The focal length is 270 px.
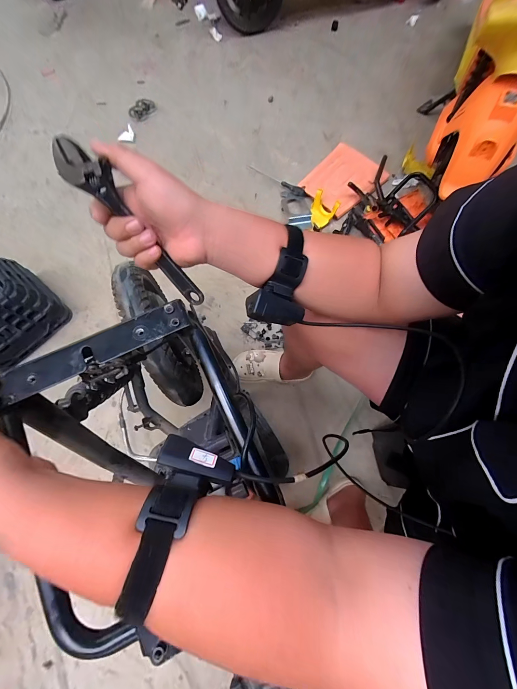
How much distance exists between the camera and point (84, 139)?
3.860 ft

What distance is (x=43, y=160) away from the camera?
4.073 feet

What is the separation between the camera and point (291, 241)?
0.314 metres

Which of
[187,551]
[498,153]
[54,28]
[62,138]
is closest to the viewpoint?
[187,551]

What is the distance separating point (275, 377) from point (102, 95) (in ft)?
5.149

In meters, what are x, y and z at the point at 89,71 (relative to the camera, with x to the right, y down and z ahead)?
(-0.775, -1.256, 1.241)

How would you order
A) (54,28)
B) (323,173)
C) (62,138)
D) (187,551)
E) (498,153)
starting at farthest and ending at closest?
(54,28)
(323,173)
(498,153)
(62,138)
(187,551)

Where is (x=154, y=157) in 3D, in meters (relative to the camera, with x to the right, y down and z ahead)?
(-0.462, -0.833, 1.200)

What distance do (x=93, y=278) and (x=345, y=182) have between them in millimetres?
1105

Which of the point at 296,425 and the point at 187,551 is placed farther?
the point at 296,425

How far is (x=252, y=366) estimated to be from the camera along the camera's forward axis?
864 millimetres

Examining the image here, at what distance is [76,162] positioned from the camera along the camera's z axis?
0.255m

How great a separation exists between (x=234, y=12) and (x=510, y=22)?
1264mm

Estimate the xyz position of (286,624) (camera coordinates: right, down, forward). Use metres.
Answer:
(0.017, 0.170, 0.163)

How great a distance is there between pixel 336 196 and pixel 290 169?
247mm

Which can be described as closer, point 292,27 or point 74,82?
point 74,82

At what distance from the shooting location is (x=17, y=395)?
0.847ft

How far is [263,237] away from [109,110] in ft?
5.167

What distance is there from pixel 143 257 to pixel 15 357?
3.005 feet

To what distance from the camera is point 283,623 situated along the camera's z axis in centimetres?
16.3

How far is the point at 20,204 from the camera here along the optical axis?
47.06 inches

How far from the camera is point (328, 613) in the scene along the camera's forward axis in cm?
16.7

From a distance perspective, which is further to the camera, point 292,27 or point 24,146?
point 292,27
